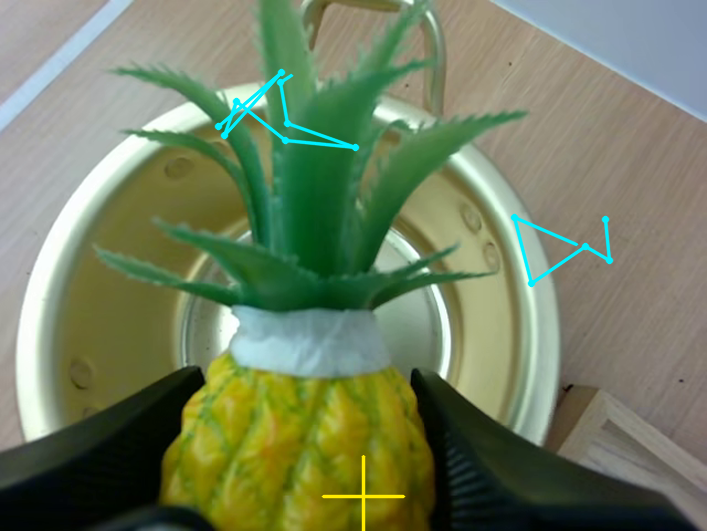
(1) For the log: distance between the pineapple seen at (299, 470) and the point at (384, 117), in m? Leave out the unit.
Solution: 0.106
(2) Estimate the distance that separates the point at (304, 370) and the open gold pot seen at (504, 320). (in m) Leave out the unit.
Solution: 0.072
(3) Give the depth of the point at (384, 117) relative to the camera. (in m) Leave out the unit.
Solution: 0.136
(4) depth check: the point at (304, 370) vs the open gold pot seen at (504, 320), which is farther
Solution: open gold pot seen at (504, 320)
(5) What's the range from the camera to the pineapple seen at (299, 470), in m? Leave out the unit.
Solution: 0.073
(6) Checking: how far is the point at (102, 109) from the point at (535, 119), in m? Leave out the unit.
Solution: 0.229
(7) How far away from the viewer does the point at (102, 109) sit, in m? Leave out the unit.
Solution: 0.231
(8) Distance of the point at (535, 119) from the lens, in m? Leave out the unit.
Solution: 0.214
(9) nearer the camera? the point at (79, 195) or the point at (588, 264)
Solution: point at (79, 195)
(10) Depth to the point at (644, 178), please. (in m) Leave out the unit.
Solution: 0.204
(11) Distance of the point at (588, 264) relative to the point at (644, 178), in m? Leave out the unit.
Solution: 0.053
